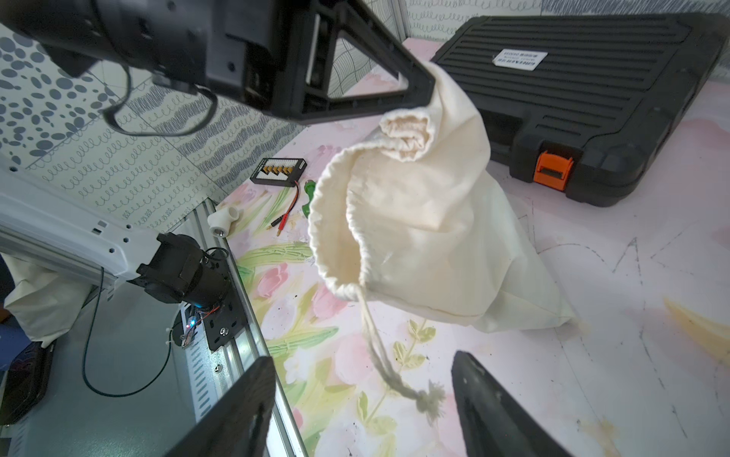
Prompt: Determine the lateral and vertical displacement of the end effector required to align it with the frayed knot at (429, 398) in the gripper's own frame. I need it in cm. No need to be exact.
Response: right 7, down 20

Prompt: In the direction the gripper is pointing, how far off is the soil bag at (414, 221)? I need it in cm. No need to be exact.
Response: 7

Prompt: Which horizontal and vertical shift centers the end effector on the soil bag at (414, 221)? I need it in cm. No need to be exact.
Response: right 3, up 2

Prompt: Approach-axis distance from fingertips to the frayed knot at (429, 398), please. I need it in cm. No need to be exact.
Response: 11

